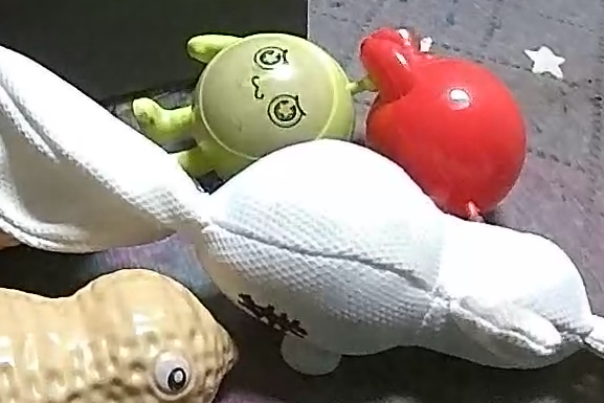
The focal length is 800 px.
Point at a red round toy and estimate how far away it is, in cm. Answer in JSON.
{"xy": [451, 134], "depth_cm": 21.3}
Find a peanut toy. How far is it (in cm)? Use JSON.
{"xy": [74, 371], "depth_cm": 17.1}
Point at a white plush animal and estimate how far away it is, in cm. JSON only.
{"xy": [355, 254], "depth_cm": 17.4}
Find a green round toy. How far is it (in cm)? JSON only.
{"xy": [273, 103], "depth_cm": 21.7}
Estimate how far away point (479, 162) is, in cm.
21.5
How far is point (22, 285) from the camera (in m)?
0.228
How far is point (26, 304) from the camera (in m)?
0.178
